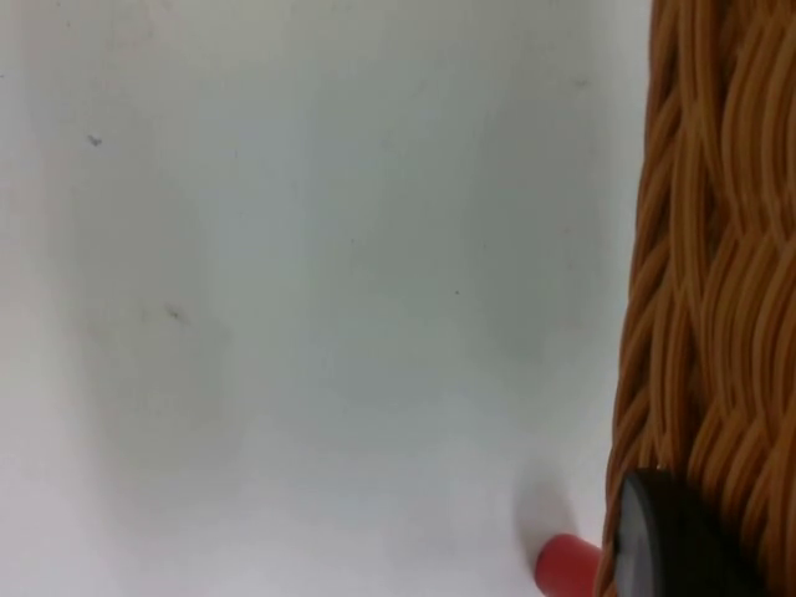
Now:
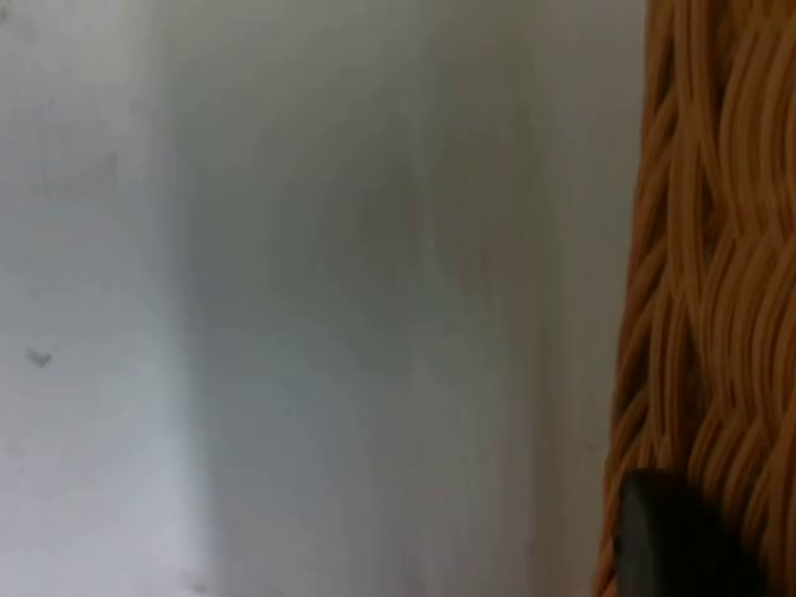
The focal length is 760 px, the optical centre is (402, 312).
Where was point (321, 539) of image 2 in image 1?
[258, 301]
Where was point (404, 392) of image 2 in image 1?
[320, 216]
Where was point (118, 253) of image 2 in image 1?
[145, 88]
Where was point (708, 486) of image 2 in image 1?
on the gripper
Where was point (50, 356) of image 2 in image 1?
[100, 139]
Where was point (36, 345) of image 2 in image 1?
[93, 131]
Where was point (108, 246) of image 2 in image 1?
[140, 83]
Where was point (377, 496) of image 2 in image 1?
[298, 283]
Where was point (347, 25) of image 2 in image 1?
out of view
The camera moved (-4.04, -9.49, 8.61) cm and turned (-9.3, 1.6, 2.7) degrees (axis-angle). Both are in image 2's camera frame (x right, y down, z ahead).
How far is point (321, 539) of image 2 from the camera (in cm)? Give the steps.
Match in image 1: (258, 301)
Lens distortion: small
With the camera's turn undone = (258, 301) rotated by (9.3, -1.6, -2.7) degrees = (230, 183)
Disparity in y = 183 - 539 = -356 px
Pixels from centre = 183 - 312 = -129 px
Depth = (focal length * move down - pixels from centre * move ahead) / disparity = (760 * (-9.49) - (-129) * 8.61) / (-356) = (-7212.4 - (-1110.69)) / (-356) = -6101.71 / (-356) = 17.1 cm
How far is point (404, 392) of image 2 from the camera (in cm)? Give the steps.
Match in image 1: (320, 216)
Lens distortion: small
With the camera's turn undone = (320, 216) rotated by (9.3, -1.6, -2.7) degrees = (288, 91)
Disparity in y = 91 - 392 = -301 px
Pixels from centre = 91 - 312 = -221 px
Depth = (focal length * move down - pixels from centre * move ahead) / disparity = (760 * (-9.49) - (-221) * 8.61) / (-301) = (-7212.4 - (-1902.81)) / (-301) = -5309.59 / (-301) = 17.6 cm
